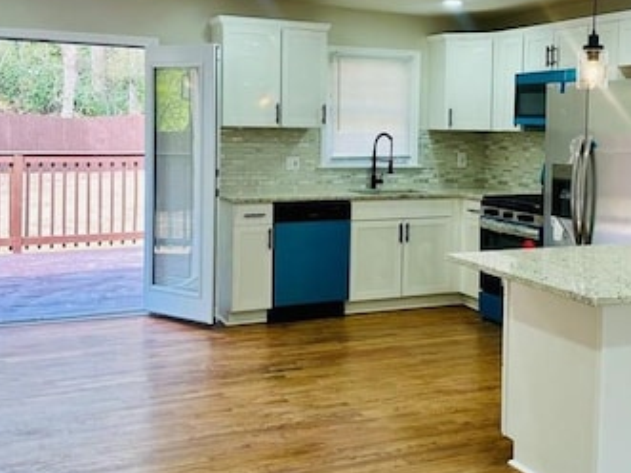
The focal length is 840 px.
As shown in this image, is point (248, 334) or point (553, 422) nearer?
point (553, 422)

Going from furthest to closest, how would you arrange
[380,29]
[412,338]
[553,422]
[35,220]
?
1. [35,220]
2. [380,29]
3. [412,338]
4. [553,422]

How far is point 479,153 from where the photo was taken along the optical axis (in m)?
7.21

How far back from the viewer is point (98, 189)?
30.8 ft

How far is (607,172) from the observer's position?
182 inches

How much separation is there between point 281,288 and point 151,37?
203 centimetres

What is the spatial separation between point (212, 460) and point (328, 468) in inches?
19.4

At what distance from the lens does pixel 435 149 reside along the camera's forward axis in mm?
7051

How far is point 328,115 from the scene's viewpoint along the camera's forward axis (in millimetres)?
6669

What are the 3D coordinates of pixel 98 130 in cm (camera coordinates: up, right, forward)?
(121, -243, 964)

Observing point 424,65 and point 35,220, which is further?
point 35,220

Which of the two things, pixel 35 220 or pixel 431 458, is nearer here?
pixel 431 458

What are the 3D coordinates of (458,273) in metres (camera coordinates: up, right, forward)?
(-0.29, 1.13, 6.56)

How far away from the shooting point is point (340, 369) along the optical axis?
195 inches

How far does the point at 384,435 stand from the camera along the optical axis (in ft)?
12.8

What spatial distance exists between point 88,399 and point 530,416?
2255 millimetres

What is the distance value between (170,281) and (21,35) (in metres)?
1.98

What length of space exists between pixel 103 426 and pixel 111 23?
120 inches

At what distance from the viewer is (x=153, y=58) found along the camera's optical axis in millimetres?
6025

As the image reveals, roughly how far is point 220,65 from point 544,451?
3672mm

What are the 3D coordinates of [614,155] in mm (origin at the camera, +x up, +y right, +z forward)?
(452, 1687, 4562)

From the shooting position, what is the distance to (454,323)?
20.0ft

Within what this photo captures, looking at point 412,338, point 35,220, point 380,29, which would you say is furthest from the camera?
point 35,220
